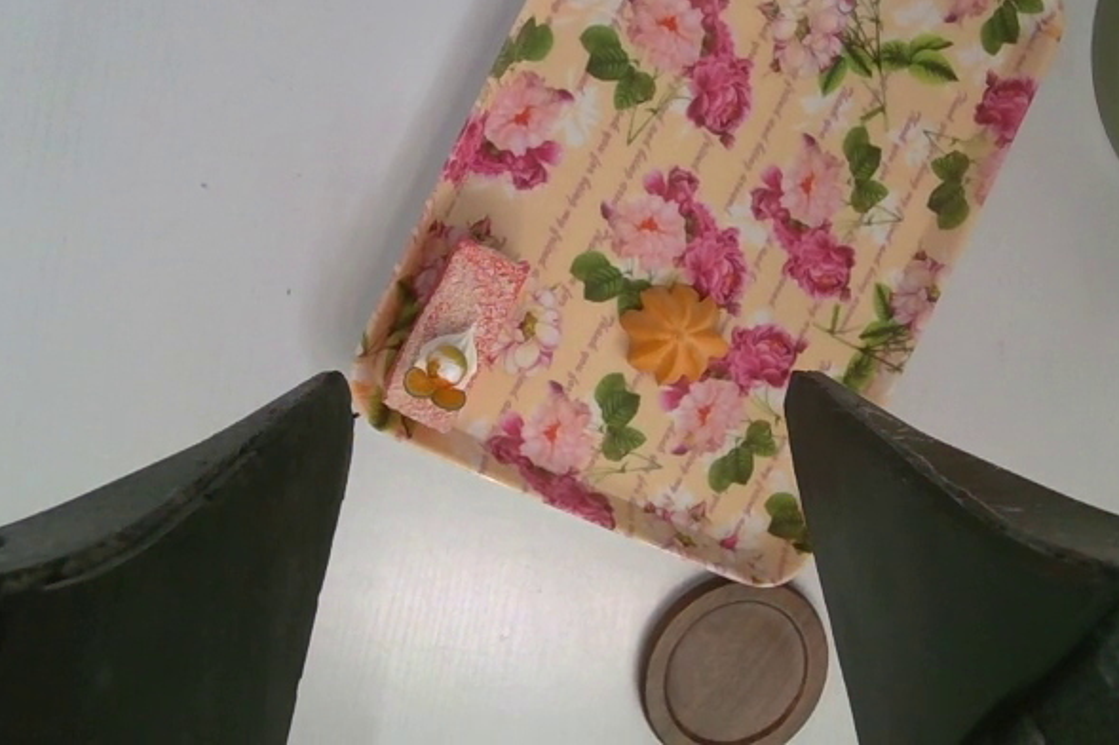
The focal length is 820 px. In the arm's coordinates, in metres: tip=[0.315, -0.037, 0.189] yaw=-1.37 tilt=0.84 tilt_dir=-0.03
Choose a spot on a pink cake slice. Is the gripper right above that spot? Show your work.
Pink cake slice: at (481, 280)
Going straight down, the gripper lands at: (478, 316)
Error right in the image ≈ 0.002 m
Error up in the image ≈ 0.013 m
Image right, in the arm's axes = (cos(yaw), sin(yaw)) = (cos(-1.37), sin(-1.37)) = (0.199, -0.980)
Image up, in the arm's axes = (-sin(yaw), cos(yaw)) = (0.980, 0.199)
Move = error right · image right + error up · image up = 0.002 · (0.199, -0.980) + 0.013 · (0.980, 0.199) = (0.013, 0.001) m
Target = tip + move = (0.315, -0.037) + (0.013, 0.001) = (0.328, -0.036) m
Length of the move = √(0.013² + 0.001²) = 0.013 m
Lined up (within 0.02 m)? 0.013 < 0.02, so yes
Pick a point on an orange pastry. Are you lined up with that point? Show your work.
Orange pastry: at (677, 341)
Going straight down, the gripper lands at: (478, 316)
Error right in the image ≈ 0.082 m
Error up in the image ≈ -0.015 m
Image right, in the arm's axes = (cos(yaw), sin(yaw)) = (cos(-1.37), sin(-1.37)) = (0.199, -0.980)
Image up, in the arm's axes = (-sin(yaw), cos(yaw)) = (0.980, 0.199)
Move = error right · image right + error up · image up = 0.082 · (0.199, -0.980) + (-0.015) · (0.980, 0.199) = (0.002, -0.083) m
Target = tip + move = (0.315, -0.037) + (0.002, -0.083) = (0.317, -0.120) m
Length of the move = √(0.002² + (-0.083)²) = 0.083 m
Lined up (within 0.02 m)? 0.083 ≥ 0.02, so no
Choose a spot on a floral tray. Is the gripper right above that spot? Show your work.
Floral tray: at (738, 137)
Going straight down, the gripper lands at: (478, 316)
Error right in the image ≈ 0.112 m
Error up in the image ≈ 0.068 m
Image right, in the arm's axes = (cos(yaw), sin(yaw)) = (cos(-1.37), sin(-1.37)) = (0.199, -0.980)
Image up, in the arm's axes = (-sin(yaw), cos(yaw)) = (0.980, 0.199)
Move = error right · image right + error up · image up = 0.112 · (0.199, -0.980) + 0.068 · (0.980, 0.199) = (0.089, -0.096) m
Target = tip + move = (0.315, -0.037) + (0.089, -0.096) = (0.404, -0.133) m
Length of the move = √(0.089² + (-0.096)²) = 0.131 m
Lined up (within 0.02 m)? 0.131 ≥ 0.02, so no
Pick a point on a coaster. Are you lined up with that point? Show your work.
Coaster: at (732, 677)
Going straight down, the gripper lands at: (478, 316)
Error right in the image ≈ 0.115 m
Error up in the image ≈ -0.169 m
Image right, in the arm's axes = (cos(yaw), sin(yaw)) = (cos(-1.37), sin(-1.37)) = (0.199, -0.980)
Image up, in the arm's axes = (-sin(yaw), cos(yaw)) = (0.980, 0.199)
Move = error right · image right + error up · image up = 0.115 · (0.199, -0.980) + (-0.169) · (0.980, 0.199) = (-0.143, -0.146) m
Target = tip + move = (0.315, -0.037) + (-0.143, -0.146) = (0.172, -0.183) m
Length of the move = √((-0.143)² + (-0.146)²) = 0.204 m
Lined up (within 0.02 m)? 0.204 ≥ 0.02, so no
